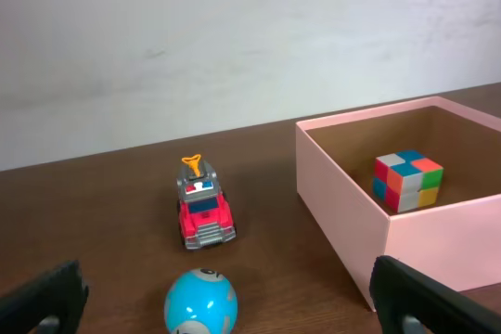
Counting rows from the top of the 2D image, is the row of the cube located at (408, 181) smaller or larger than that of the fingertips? The row number is smaller for the cube located at (408, 181).
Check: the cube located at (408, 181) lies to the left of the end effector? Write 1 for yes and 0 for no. 0
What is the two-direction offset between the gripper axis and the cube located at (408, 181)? Go 20cm to the right and 9cm down.
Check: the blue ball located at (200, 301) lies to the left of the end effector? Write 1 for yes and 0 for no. 1
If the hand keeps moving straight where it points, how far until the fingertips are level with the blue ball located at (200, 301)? Approximately 9cm.
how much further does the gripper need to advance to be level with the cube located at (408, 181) Looks like 22cm.
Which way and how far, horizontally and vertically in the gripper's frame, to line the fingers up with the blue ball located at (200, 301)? It's 2cm to the left and 12cm down.
